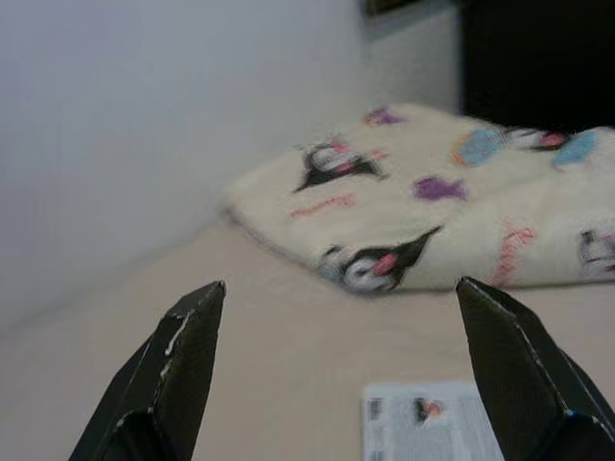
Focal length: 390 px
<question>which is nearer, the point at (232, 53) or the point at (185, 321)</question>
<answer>point at (185, 321)</answer>
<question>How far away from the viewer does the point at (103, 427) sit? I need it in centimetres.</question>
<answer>6.5</answer>
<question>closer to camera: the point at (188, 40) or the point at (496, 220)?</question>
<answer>point at (496, 220)</answer>
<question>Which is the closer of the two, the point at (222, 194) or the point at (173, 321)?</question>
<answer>point at (173, 321)</answer>
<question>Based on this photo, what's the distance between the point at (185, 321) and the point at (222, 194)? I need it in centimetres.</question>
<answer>92.0</answer>
